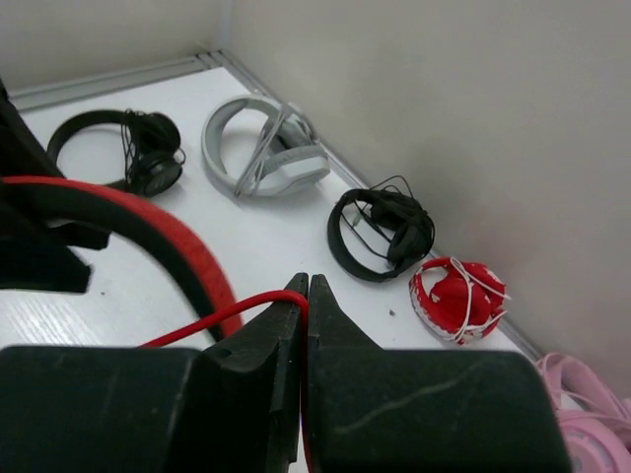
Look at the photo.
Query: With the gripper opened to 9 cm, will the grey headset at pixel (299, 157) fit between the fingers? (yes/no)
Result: no
